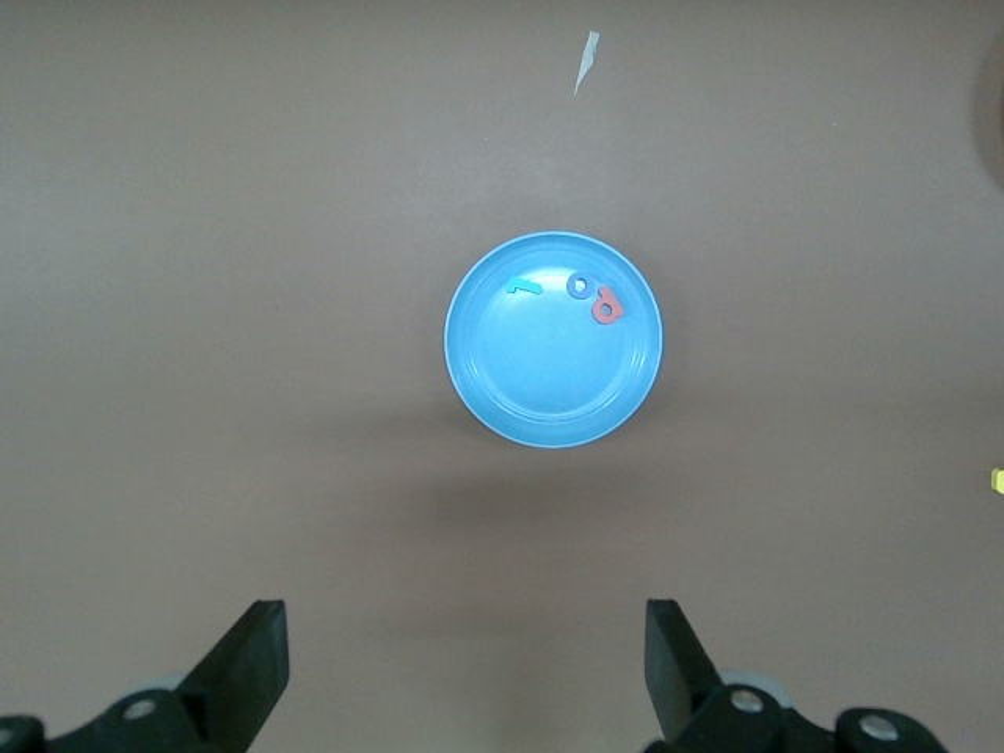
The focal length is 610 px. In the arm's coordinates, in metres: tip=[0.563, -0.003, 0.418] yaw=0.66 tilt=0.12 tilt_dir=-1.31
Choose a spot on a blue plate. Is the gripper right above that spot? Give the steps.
Blue plate: at (552, 341)
Going straight down, the gripper lands at: (515, 363)
Gap right in the picture ~ 0.035 m
Gap up in the picture ~ 0.021 m
Picture right, in the arm's axes = (cos(yaw), sin(yaw)) = (cos(0.66), sin(0.66)) = (0.790, 0.613)
Picture up, in the arm's axes = (-sin(yaw), cos(yaw)) = (-0.613, 0.790)
Move = gap right * picture right + gap up * picture up = 0.035 * (0.790, 0.613) + 0.021 * (-0.613, 0.790) = (0.015, 0.038) m
Target = tip + move = (0.563, -0.003) + (0.015, 0.038) = (0.578, 0.035) m
Distance to move = sqrt(0.015**2 + 0.038**2) = 0.041 m
Lined up (within 0.02 m)? 0.041 >= 0.02, so no
